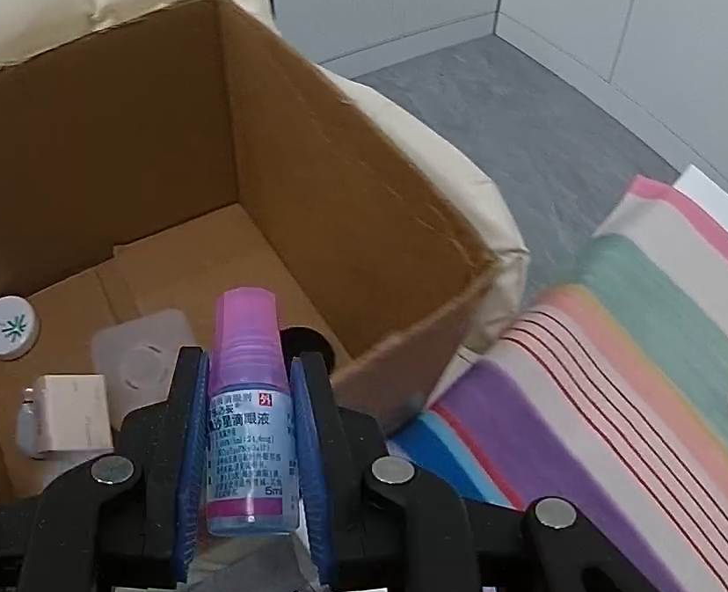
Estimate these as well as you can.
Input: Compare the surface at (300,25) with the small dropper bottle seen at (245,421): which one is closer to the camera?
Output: small dropper bottle seen at (245,421)
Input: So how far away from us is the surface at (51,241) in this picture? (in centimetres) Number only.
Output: 38.5
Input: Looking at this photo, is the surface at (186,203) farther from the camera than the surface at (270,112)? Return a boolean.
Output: true
